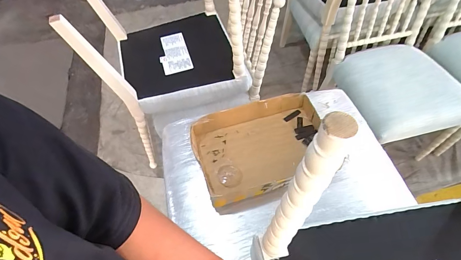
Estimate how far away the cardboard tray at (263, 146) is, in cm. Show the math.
Endpoints: (195, 157), (320, 119)
Physical span ~ 34.9 cm
Apparent span = sqrt((320 - 195)**2 + (157 - 119)**2) = 131 px
Focal length ~ 280 px
Distance = focal length * physical span / apparent span = 280 * 34.9 / 131 = 74.6 cm
